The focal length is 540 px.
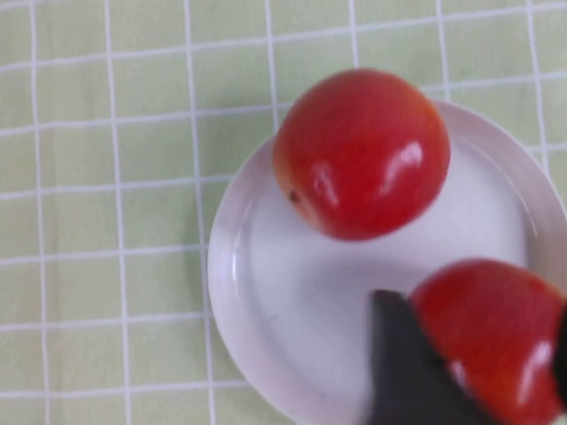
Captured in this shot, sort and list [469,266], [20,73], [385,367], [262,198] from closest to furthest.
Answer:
[385,367] → [469,266] → [262,198] → [20,73]

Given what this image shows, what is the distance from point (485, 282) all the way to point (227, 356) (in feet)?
0.488

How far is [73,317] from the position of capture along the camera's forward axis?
1.032 feet

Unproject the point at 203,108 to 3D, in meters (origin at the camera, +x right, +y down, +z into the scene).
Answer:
(-0.045, -0.068, 0.315)

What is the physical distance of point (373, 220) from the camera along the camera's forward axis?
0.224 metres

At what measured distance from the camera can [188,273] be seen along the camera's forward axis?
30.9 cm

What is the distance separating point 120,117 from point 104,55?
1.55 inches

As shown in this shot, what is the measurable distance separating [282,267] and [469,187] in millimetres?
111

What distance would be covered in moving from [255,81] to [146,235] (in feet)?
0.362

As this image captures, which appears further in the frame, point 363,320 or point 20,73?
point 20,73

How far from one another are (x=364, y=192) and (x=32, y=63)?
0.234m

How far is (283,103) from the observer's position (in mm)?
309

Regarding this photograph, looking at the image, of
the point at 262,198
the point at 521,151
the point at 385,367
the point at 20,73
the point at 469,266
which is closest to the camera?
the point at 385,367

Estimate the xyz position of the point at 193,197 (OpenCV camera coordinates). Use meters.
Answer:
(-0.050, -0.016, 0.312)

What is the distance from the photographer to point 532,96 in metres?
0.292

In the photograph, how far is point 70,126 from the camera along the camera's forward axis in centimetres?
32.5

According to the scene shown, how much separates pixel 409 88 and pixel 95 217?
0.633 feet

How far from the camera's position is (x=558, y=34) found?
292 millimetres

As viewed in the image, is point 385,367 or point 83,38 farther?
point 83,38

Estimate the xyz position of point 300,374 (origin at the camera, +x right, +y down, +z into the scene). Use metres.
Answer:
(0.011, 0.082, 0.294)

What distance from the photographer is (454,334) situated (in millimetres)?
212

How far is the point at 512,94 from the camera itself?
0.293 metres

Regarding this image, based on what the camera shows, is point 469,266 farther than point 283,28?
No
